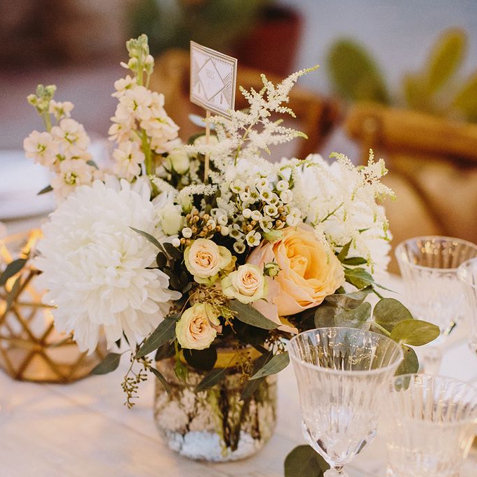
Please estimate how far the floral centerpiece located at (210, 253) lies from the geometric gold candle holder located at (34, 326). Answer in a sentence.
A string stretched from the floral centerpiece located at (210, 253) to the geometric gold candle holder located at (34, 326) would measure 0.371 m.
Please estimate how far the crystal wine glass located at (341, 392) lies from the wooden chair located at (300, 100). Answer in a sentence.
A string stretched from the crystal wine glass located at (341, 392) to the wooden chair located at (300, 100) would measure 1.387 m.
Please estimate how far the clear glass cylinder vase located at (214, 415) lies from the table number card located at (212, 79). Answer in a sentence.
A string stretched from the clear glass cylinder vase located at (214, 415) to the table number card located at (212, 79) would measure 0.295 m.
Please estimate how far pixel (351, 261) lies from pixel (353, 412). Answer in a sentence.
A string stretched from pixel (351, 261) to pixel (353, 412) would measure 0.153 m.
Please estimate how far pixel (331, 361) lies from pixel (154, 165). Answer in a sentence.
A string stretched from pixel (331, 361) to pixel (154, 165) would measure 0.248 m.
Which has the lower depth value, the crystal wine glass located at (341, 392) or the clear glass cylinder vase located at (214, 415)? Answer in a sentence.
Between the crystal wine glass located at (341, 392) and the clear glass cylinder vase located at (214, 415), the one that comes first in depth is the crystal wine glass.
